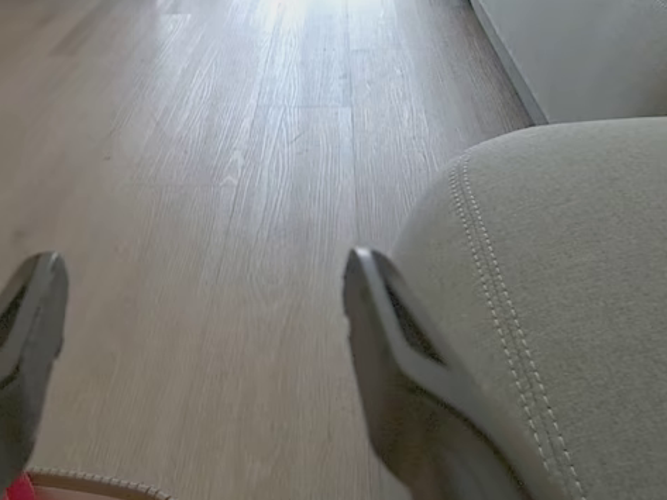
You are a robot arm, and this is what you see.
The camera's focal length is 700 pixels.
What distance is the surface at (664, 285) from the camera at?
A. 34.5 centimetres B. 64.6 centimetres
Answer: A. 34.5 centimetres
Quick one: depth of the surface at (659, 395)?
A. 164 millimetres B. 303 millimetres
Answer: B. 303 millimetres
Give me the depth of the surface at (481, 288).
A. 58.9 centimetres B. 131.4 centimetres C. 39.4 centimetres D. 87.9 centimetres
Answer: C. 39.4 centimetres
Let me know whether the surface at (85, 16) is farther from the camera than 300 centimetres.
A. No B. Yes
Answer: A. No
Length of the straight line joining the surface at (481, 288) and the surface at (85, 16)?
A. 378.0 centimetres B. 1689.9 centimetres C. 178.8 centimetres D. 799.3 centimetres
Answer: C. 178.8 centimetres
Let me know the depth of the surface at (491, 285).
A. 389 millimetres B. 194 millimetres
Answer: A. 389 millimetres
